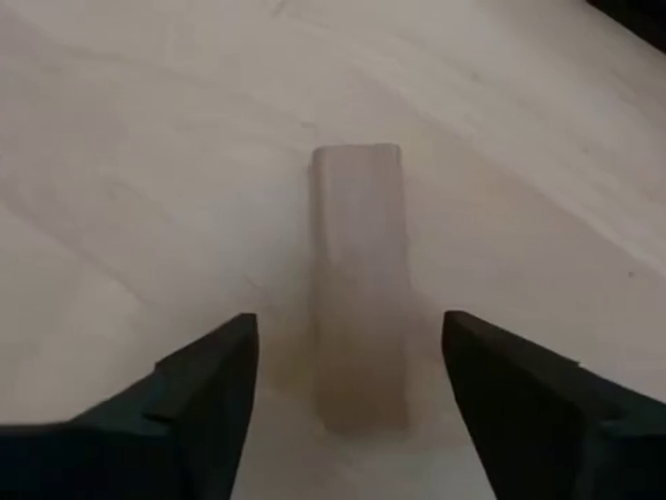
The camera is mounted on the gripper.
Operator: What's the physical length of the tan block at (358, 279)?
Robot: Roughly 8.6 cm.
